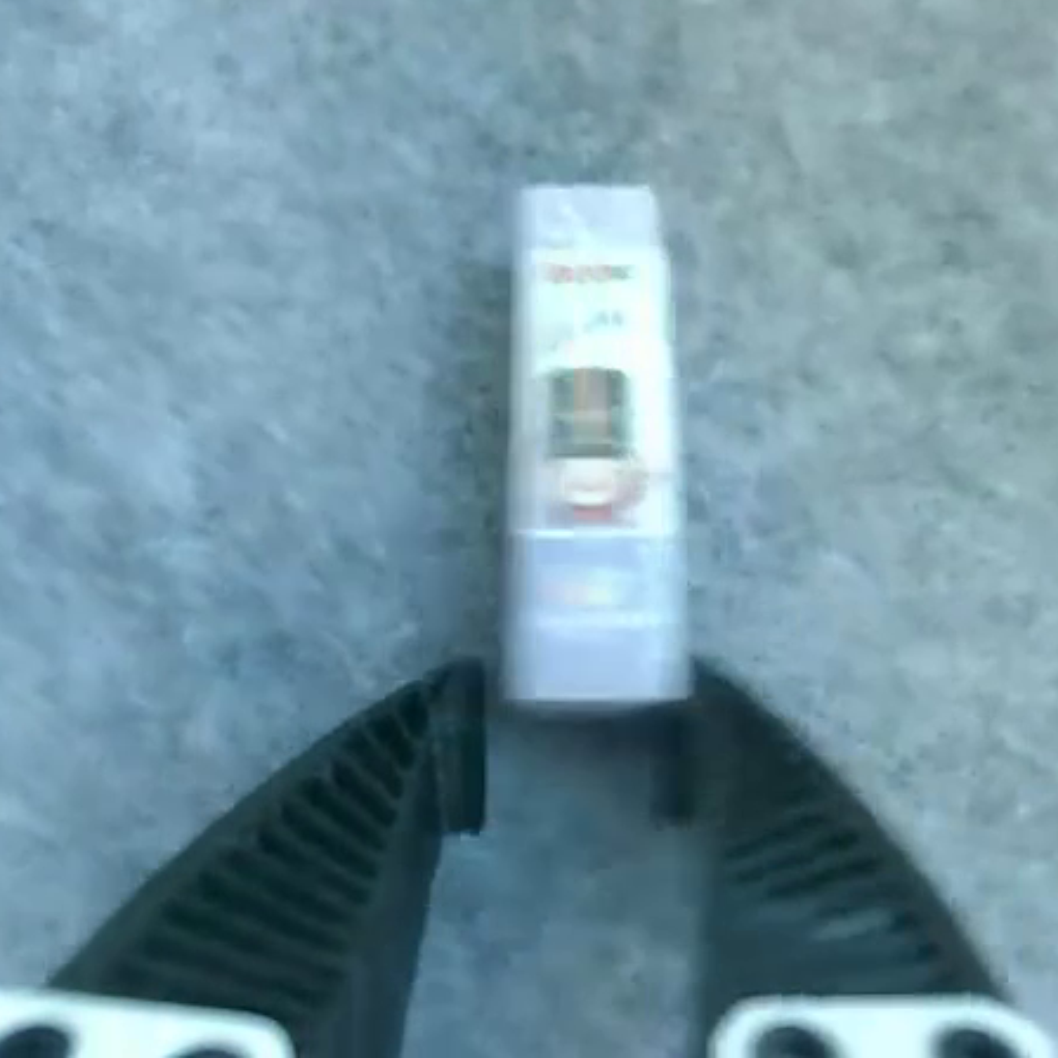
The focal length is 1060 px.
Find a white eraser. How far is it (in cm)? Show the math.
Position in the image: (596, 591)
Edge pixels: (596, 187), (596, 709)
Size in pixels = 709 - 187 = 522 px
True size ~ 6.5 cm
Depth = focal length * true size / size in pixels = 1060 * 6.5 / 522 = 13.2 cm
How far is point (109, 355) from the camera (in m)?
0.139
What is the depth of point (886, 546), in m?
0.135
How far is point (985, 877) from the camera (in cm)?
12.5
